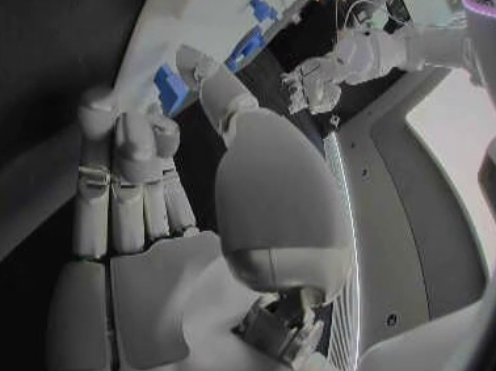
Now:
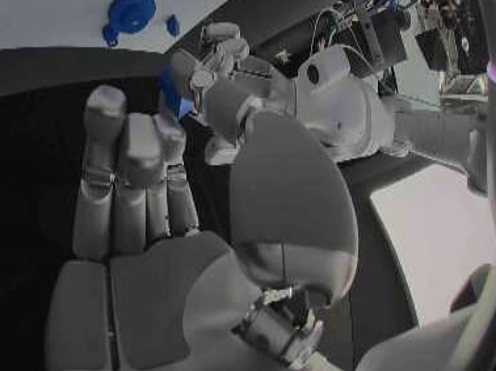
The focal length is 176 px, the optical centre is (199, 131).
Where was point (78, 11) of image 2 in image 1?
[222, 54]
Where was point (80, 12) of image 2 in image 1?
[223, 54]
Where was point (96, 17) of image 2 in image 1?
[226, 55]
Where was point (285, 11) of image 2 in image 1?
out of view
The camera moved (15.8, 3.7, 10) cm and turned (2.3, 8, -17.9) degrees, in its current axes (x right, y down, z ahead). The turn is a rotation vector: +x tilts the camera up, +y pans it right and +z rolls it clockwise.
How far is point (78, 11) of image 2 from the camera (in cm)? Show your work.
In image 1: (222, 54)
Lens distortion: too large to triangulate
Estimated depth ≈ 15.0 cm
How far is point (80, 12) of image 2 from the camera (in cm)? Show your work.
In image 1: (223, 54)
Lens distortion: too large to triangulate
Estimated depth ≈ 15.3 cm
